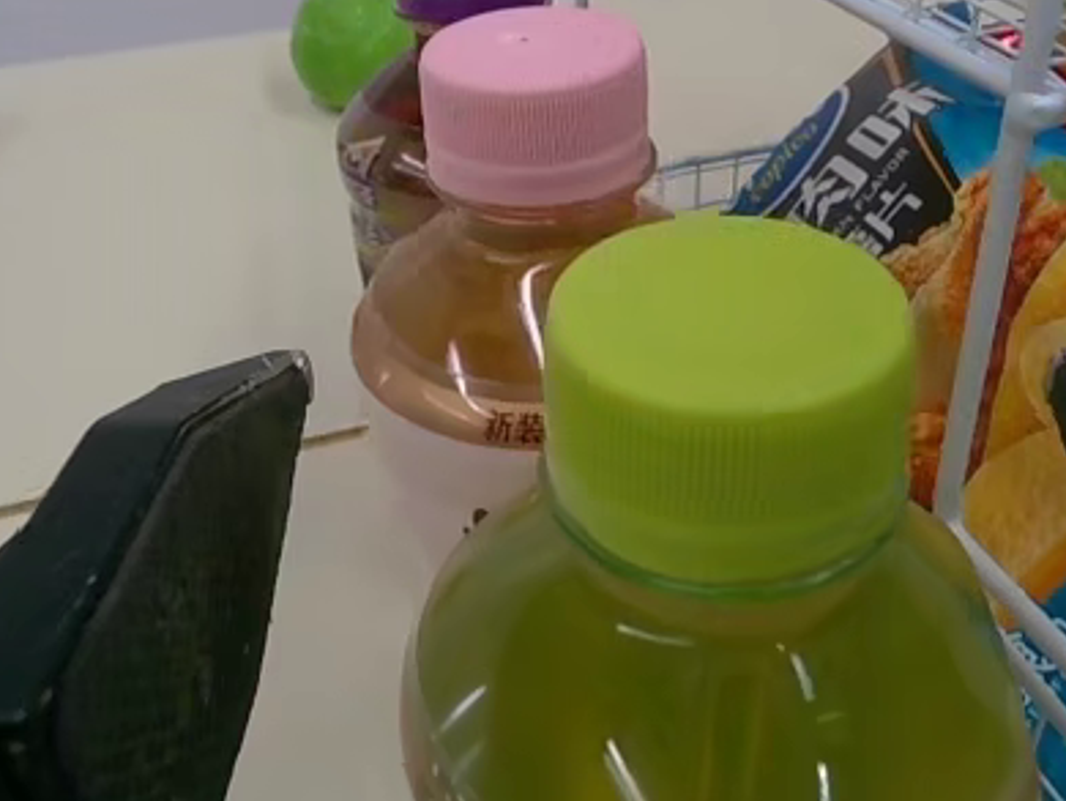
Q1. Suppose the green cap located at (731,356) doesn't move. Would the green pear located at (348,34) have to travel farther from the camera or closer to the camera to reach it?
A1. Closer

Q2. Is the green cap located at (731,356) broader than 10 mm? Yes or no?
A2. Yes

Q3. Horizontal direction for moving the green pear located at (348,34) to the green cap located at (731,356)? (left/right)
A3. Right

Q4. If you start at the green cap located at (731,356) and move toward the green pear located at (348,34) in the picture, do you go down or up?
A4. Up

